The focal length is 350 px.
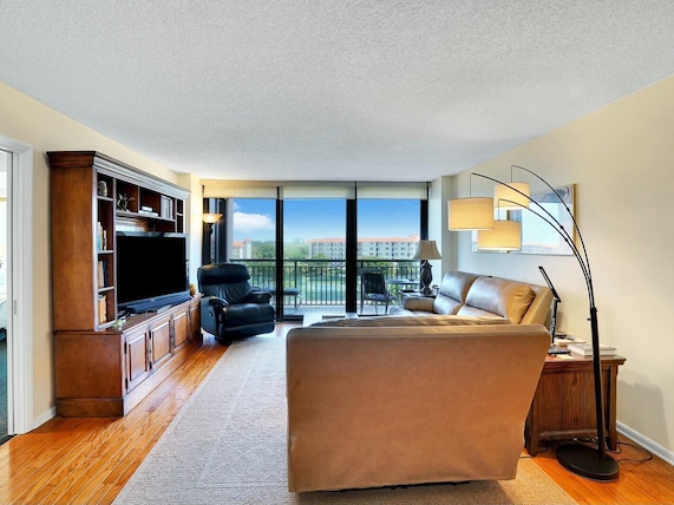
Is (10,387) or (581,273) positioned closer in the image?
(10,387)

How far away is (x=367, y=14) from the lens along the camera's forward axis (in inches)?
63.2

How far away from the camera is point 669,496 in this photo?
1.90 m

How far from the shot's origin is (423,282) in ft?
17.2

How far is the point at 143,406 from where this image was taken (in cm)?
288

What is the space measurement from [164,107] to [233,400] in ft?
8.06

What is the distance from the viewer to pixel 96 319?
2680 mm

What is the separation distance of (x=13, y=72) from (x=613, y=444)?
4.48 meters

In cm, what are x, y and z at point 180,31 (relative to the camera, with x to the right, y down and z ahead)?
(-78, -110, 171)

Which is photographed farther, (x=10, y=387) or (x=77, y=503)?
(x=10, y=387)

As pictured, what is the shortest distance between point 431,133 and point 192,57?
2196mm

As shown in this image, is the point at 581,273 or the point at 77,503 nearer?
the point at 77,503

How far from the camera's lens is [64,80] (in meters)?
2.21

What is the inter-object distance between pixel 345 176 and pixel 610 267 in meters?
3.52

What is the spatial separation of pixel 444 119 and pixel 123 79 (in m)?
2.39

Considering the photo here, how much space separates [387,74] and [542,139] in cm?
206

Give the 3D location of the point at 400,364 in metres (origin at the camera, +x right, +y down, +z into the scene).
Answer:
(0.29, 0.51, 1.60)

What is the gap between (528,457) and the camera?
223 cm

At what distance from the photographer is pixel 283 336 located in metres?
4.96

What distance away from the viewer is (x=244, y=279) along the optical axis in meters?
5.39

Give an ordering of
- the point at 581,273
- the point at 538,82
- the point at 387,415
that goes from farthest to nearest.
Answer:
the point at 581,273
the point at 538,82
the point at 387,415

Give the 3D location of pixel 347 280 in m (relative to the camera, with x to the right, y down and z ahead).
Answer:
(0.18, 0.48, 5.96)

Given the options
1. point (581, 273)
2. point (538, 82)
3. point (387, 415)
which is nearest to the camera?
point (387, 415)
